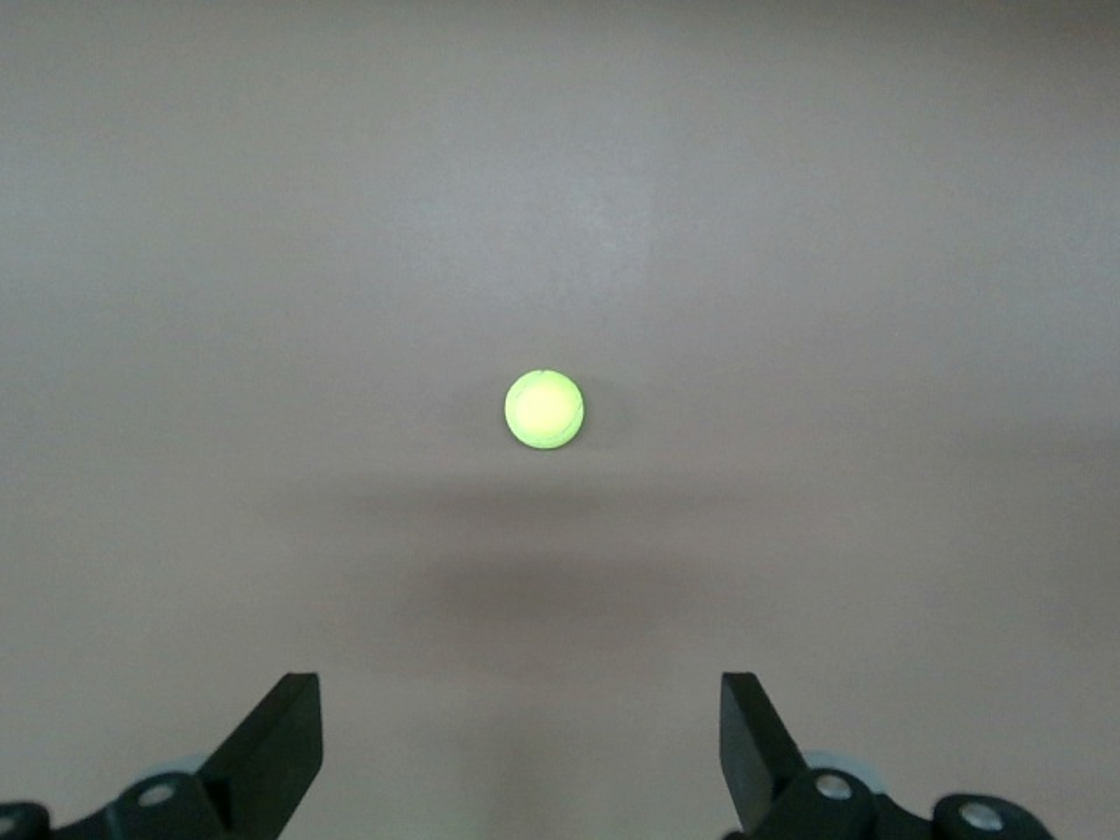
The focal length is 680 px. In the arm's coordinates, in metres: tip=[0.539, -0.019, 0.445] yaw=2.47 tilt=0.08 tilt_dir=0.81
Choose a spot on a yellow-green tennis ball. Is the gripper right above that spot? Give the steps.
Yellow-green tennis ball: at (543, 401)
Going straight down, the gripper lands at: (556, 421)
Offset right in the picture ≈ -0.010 m
Offset up in the picture ≈ 0.018 m
Picture right, in the arm's axes = (cos(yaw), sin(yaw)) = (cos(2.47), sin(2.47)) = (-0.783, 0.622)
Picture up, in the arm's axes = (-sin(yaw), cos(yaw)) = (-0.622, -0.783)
Move = offset right × picture right + offset up × picture up = -0.010 × (-0.783, 0.622) + 0.018 × (-0.622, -0.783) = (-0.003, -0.020) m
Target = tip + move = (0.539, -0.019) + (-0.003, -0.020) = (0.536, -0.039) m
Length of the move = √((-0.003)² + (-0.020)²) = 0.02022 m
Lined up (within 0.02 m)? 0.02022 ≥ 0.02, so no
